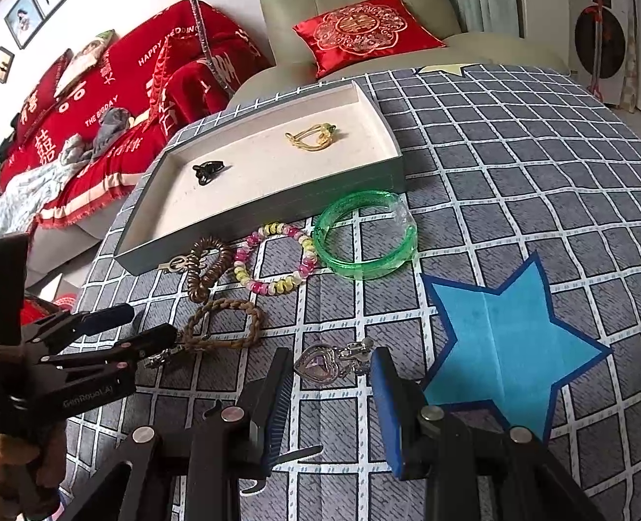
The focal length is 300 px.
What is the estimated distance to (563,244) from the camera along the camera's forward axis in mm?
164

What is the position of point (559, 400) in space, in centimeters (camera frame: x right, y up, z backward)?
(13.0, -7.3, -11.2)

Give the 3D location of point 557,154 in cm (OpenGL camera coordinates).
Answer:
(23.1, 11.0, -21.6)

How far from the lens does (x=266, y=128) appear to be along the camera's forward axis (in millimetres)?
383

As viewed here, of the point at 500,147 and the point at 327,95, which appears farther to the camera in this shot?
the point at 327,95

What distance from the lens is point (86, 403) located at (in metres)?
0.115

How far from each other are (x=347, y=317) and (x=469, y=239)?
101 millimetres

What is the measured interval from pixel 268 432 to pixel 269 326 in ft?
0.436

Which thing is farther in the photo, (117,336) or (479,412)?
(117,336)

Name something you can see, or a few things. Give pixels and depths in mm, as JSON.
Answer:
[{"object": "whole blue star", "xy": [500, 333], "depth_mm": 147}, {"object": "heart pendant", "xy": [320, 364], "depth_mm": 169}]

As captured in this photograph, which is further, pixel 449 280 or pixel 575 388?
pixel 449 280

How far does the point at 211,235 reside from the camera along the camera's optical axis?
0.250 meters

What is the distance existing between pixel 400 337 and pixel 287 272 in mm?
96

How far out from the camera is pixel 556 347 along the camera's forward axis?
0.129 meters

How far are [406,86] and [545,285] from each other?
0.345m

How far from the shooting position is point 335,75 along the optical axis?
0.770 meters

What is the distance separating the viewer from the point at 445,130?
10.94 inches

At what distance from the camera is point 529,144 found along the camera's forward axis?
23.3 cm
